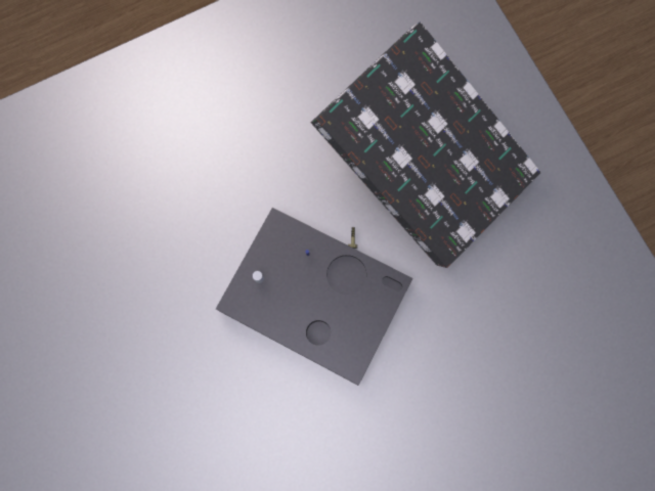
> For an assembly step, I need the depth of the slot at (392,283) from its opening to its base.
0.8 cm
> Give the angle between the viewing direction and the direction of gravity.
12 deg
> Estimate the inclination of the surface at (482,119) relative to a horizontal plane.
23 deg
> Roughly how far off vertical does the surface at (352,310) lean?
90 deg
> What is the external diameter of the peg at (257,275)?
1.1 cm
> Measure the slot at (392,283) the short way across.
1.1 cm
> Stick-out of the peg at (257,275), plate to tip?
2.0 cm
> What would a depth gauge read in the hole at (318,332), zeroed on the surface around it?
1.9 cm
